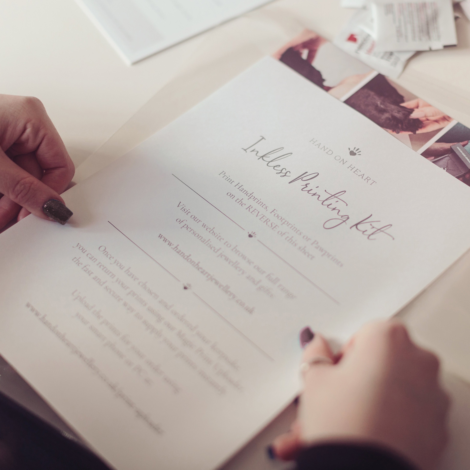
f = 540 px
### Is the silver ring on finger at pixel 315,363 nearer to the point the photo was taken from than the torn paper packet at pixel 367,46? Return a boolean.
True

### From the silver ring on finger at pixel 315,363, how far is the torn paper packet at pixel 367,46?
9.7 inches

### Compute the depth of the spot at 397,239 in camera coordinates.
12.8 inches

